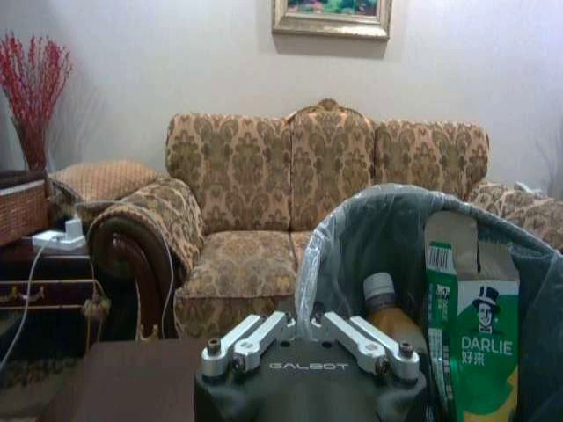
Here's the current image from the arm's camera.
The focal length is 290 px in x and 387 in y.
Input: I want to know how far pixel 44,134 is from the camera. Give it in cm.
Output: 173.2 centimeters
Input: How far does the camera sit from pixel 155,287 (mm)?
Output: 1170 millimeters
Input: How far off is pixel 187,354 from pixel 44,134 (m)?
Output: 1.705 meters
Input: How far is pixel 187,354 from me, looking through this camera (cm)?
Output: 72.3 centimeters
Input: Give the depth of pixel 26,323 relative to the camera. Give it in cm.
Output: 125.9 centimeters
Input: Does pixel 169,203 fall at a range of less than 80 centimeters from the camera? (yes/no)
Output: No
